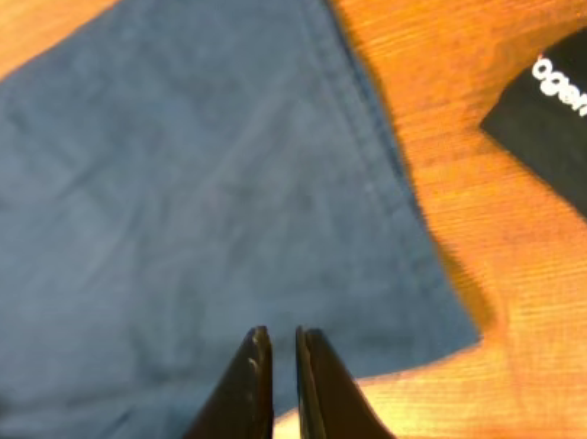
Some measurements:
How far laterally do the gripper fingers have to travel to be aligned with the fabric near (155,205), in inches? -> 3.2 inches left
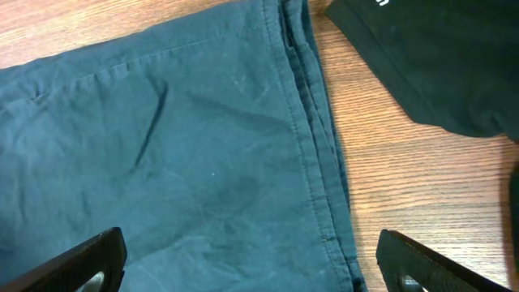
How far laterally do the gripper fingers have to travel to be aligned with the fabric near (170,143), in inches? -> 3.0 inches left
